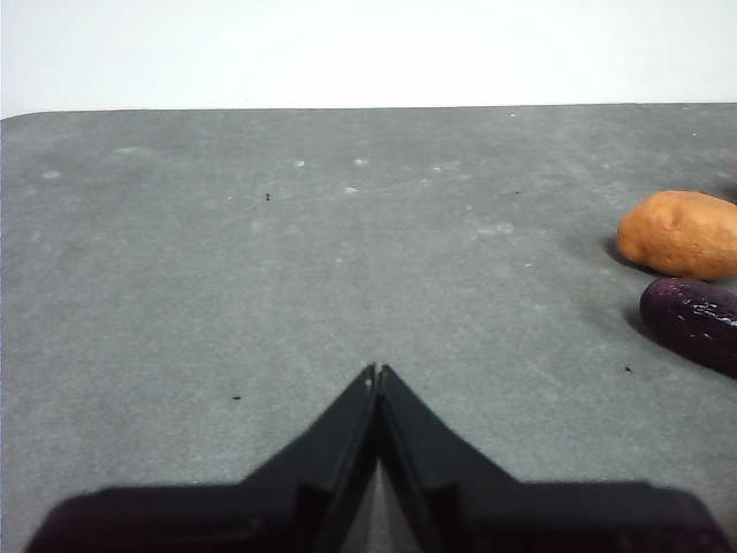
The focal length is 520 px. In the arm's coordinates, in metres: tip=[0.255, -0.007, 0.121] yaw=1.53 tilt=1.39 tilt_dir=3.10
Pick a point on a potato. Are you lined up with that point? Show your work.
Potato: at (682, 234)
Going straight down, the gripper lands: below the picture
Error right in the picture ≈ 0.205 m
Error up in the picture ≈ 0.218 m
Picture right, in the arm's axes = (cos(yaw), sin(yaw)) = (cos(1.53), sin(1.53)) = (0.041, 0.999)
Picture up, in the arm's axes = (-sin(yaw), cos(yaw)) = (-0.999, 0.041)
Move = error right × picture right + error up × picture up = 0.205 × (0.041, 0.999) + 0.218 × (-0.999, 0.041) = (-0.209, 0.214) m
Target = tip + move = (0.255, -0.007) + (-0.209, 0.214) = (0.046, 0.207) m
Length of the move = √((-0.209)² + 0.214²) = 0.299 m
Lined up (within 0.02 m)? 0.299 ≥ 0.02, so no
